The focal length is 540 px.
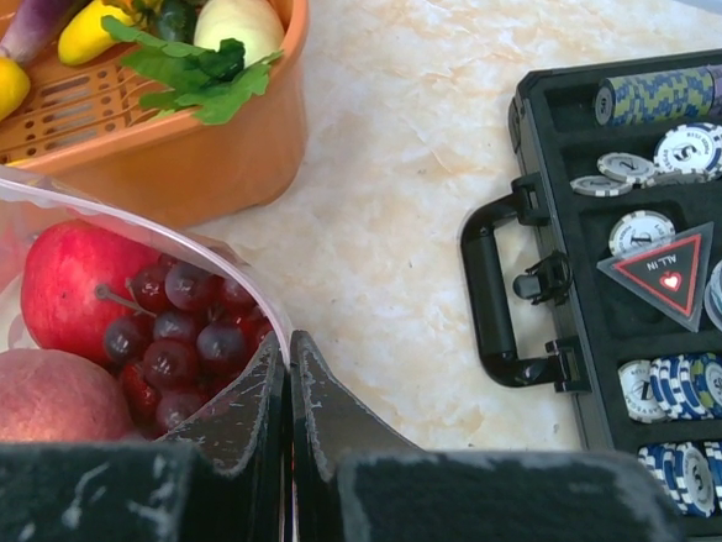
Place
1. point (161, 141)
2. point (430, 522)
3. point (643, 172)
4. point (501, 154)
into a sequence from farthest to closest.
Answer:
point (501, 154)
point (643, 172)
point (161, 141)
point (430, 522)

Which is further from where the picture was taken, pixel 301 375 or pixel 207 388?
pixel 207 388

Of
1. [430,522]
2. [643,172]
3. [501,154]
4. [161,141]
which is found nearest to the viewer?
[430,522]

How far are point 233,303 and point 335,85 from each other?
347 mm

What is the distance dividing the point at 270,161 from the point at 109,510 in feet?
1.217

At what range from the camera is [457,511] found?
1.26 inches

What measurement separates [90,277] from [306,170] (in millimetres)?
273

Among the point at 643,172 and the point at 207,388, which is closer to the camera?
the point at 207,388

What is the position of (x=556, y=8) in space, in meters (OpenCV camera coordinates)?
(0.180, -0.245, 0.514)

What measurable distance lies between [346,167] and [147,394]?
0.310 m

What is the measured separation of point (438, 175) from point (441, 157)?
1.8 cm

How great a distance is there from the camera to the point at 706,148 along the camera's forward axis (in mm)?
389

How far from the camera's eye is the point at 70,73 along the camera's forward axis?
48.6 cm

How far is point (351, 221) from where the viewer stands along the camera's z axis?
17.56 inches

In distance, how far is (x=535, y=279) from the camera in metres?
0.392

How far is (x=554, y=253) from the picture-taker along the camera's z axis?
1.233 feet

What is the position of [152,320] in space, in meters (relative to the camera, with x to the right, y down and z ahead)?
(-0.084, 0.020, 0.207)

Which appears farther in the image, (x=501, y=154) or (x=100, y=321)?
(x=501, y=154)

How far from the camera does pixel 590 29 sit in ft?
1.654

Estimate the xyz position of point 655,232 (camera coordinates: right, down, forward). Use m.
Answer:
(0.197, -0.026, 0.381)

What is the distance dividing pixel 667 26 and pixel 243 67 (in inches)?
15.97

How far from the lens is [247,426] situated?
82mm

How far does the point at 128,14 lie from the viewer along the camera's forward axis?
1.290 ft
